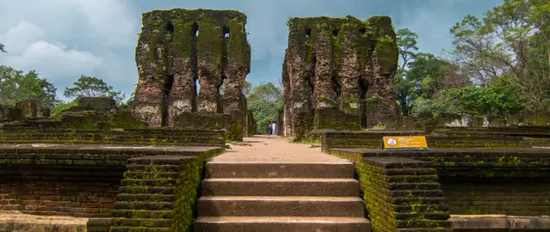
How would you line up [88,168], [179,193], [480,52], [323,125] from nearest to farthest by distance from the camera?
[179,193]
[88,168]
[323,125]
[480,52]

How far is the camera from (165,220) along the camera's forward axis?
9.53 feet

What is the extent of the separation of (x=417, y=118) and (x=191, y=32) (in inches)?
527

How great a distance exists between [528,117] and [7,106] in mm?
25018

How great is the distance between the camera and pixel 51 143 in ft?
19.2

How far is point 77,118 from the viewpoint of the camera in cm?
935

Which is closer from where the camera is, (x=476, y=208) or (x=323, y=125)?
(x=476, y=208)

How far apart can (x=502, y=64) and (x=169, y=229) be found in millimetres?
29094

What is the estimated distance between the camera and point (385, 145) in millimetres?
4145

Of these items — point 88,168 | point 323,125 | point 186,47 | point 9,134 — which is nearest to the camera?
point 88,168

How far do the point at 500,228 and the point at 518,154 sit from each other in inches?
36.3

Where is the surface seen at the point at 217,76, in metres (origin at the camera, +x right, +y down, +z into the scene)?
(-3.39, -2.35, 19.00)

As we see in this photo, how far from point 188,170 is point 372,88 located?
17.7 meters

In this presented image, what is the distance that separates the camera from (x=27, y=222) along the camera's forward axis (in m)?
3.73

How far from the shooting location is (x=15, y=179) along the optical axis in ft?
13.2

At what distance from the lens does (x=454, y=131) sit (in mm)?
9531

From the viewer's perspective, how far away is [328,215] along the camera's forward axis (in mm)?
3623

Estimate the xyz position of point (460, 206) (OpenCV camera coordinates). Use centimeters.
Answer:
(225, 110, 392)

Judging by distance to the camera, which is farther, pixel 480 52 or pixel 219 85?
pixel 480 52

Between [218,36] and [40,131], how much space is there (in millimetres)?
13660

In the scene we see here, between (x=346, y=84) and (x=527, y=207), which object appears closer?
(x=527, y=207)

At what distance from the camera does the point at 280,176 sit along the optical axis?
414 centimetres

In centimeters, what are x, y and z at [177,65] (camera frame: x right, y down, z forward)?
(-573, -297, 1908)
